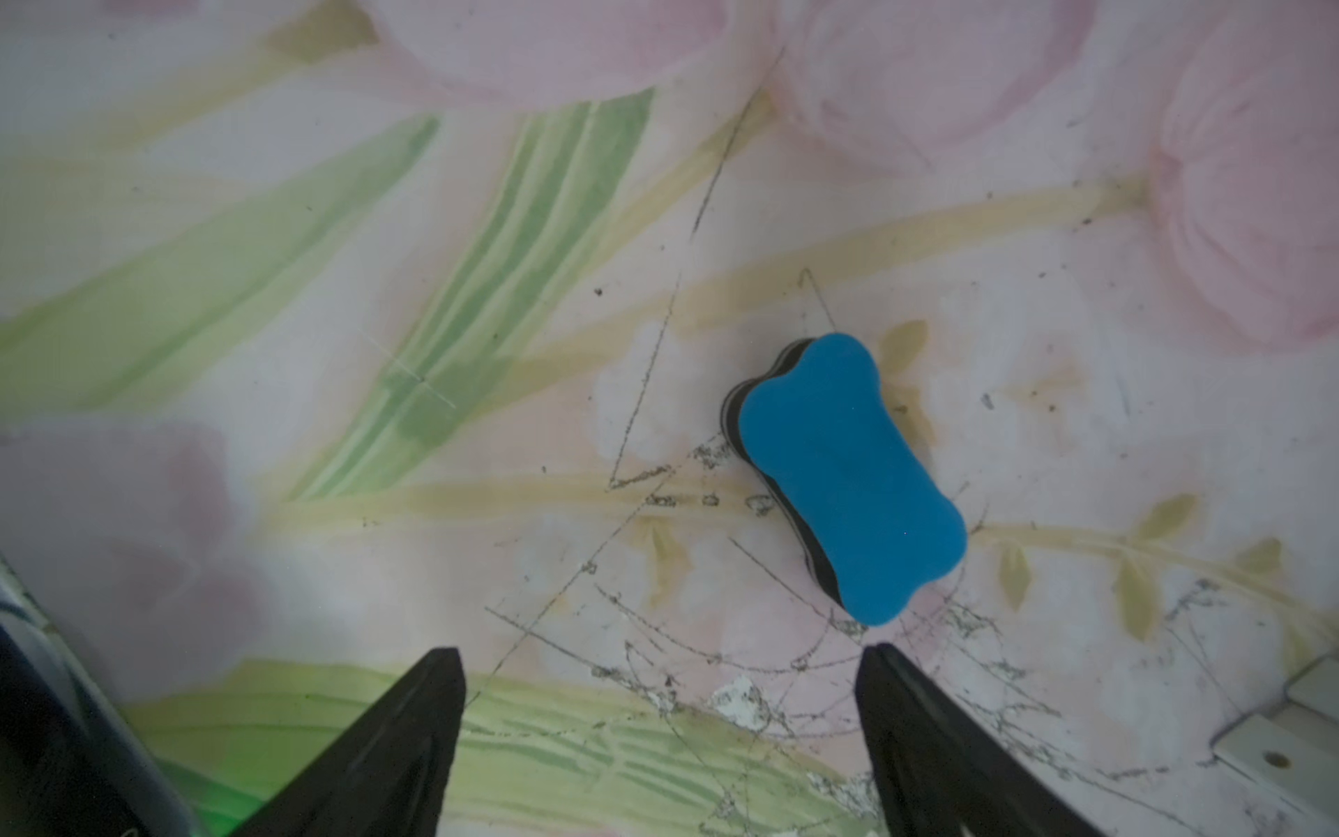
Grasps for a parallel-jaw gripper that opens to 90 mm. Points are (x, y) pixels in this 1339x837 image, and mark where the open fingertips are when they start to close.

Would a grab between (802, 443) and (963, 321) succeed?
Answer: No

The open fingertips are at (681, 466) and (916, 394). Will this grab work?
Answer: Yes

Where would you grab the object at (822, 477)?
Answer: [[750, 537], [909, 409]]

